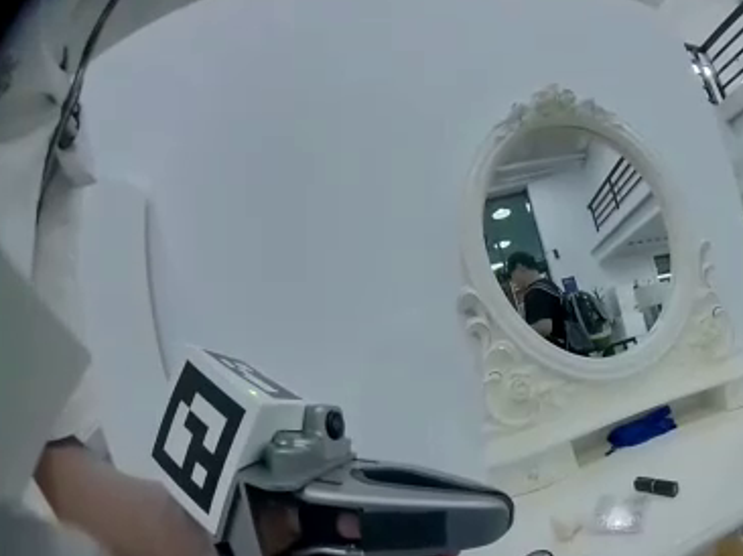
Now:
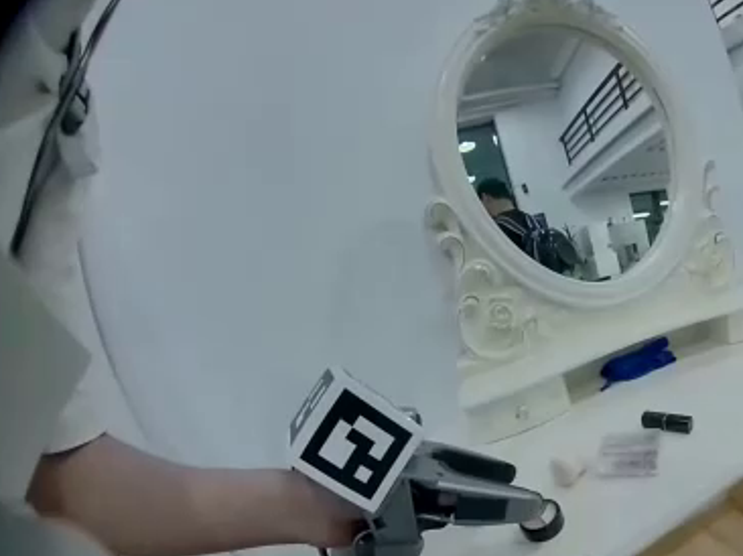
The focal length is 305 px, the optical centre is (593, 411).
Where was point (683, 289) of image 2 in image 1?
[684, 361]
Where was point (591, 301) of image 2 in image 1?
[599, 375]
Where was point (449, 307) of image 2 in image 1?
[476, 380]
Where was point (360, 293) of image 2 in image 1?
[402, 365]
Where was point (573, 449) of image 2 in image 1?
[572, 508]
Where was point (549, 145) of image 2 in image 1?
[578, 212]
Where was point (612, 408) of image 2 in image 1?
[613, 472]
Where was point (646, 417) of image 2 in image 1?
[638, 481]
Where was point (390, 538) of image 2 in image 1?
moved
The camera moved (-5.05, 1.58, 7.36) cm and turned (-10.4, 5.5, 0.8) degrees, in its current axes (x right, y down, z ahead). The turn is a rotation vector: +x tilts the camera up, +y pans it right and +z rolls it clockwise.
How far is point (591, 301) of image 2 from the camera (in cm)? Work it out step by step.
In image 1: (599, 375)
Lens distortion: small
Corrected for the turn = (599, 375) rotated by (10.4, -5.5, -0.8) degrees = (568, 317)
Parallax in x = 568 - 591 = -23 px
Pixels from centre = 568 - 593 = -25 px
Depth = (focal length × move right - pixels from centre × move ahead) / parallax = (305 × (-5.05) - (-25) × 7.36) / (-23) = (-1540.25 - (-184)) / (-23) = -1356.25 / (-23) = 59.0 cm
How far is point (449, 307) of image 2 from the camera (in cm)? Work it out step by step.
In image 1: (476, 380)
Lens distortion: too large to triangulate
Depth ≈ 52.1 cm
